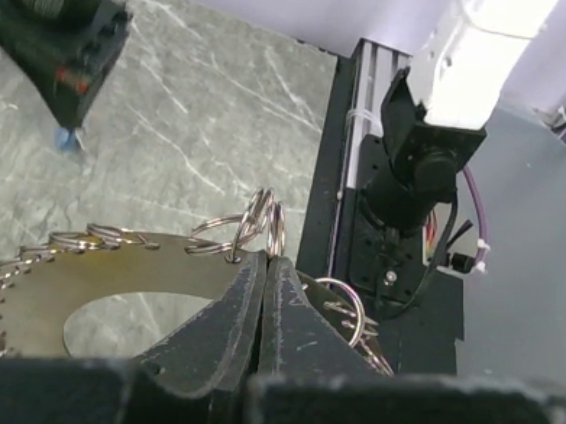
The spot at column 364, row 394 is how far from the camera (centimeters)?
3.3 centimeters

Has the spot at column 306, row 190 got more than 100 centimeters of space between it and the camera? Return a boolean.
false

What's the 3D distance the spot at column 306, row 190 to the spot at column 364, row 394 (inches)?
20.3 inches

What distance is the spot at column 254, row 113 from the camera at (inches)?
23.3 inches

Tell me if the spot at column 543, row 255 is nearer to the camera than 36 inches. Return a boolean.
true

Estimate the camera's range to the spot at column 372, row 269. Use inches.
19.6 inches

